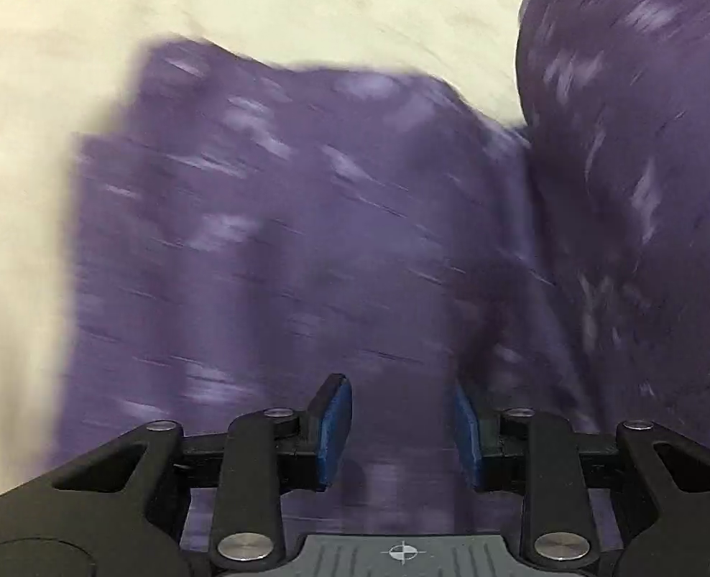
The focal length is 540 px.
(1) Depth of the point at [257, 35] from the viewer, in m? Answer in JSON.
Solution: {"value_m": 0.320}
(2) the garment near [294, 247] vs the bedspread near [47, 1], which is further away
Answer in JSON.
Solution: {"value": "bedspread"}
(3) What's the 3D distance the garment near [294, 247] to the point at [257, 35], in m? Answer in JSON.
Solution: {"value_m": 0.200}
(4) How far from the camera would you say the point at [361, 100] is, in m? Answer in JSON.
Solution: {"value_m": 0.260}
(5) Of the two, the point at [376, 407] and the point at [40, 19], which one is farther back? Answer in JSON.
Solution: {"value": "point at [40, 19]"}
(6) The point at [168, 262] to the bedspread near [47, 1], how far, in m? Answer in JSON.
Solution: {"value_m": 0.242}
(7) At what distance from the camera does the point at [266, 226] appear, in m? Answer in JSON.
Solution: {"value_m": 0.200}
